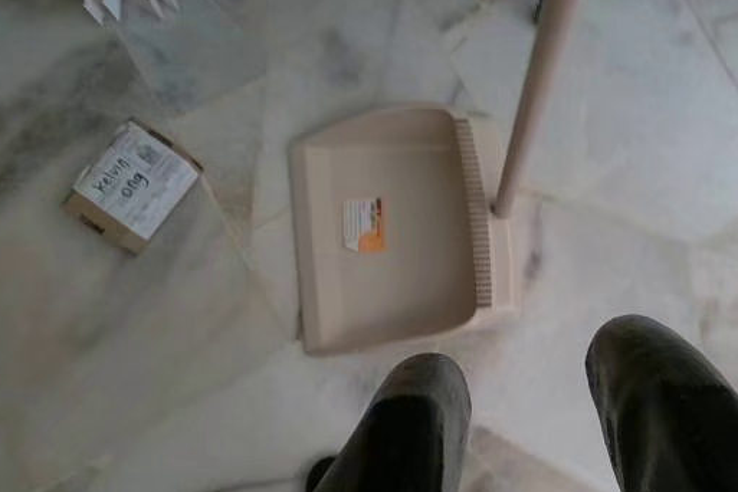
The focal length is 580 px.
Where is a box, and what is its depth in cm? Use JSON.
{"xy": [131, 186], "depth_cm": 61.9}
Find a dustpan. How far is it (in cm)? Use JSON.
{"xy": [387, 230], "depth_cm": 65.8}
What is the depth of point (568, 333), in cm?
68.1
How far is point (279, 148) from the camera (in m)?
0.674
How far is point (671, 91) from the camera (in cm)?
72.4
